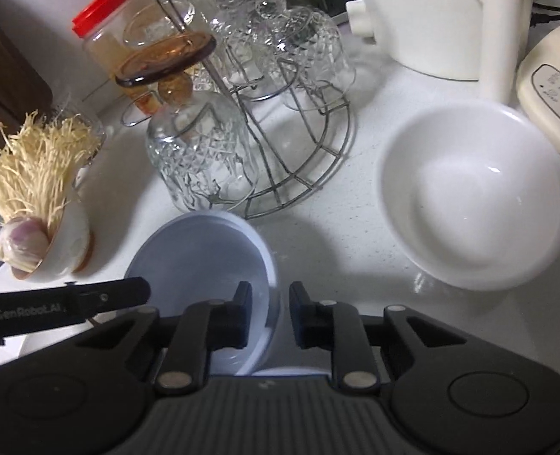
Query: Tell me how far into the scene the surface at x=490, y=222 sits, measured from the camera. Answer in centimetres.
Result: 17 centimetres
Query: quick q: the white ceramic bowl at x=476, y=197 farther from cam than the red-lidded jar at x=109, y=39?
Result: no
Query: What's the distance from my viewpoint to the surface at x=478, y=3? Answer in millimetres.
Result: 140 millimetres
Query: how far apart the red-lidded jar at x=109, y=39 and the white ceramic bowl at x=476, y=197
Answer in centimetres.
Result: 38 centimetres
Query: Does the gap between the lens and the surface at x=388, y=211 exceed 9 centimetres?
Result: yes
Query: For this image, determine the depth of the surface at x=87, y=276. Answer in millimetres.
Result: 283 millimetres
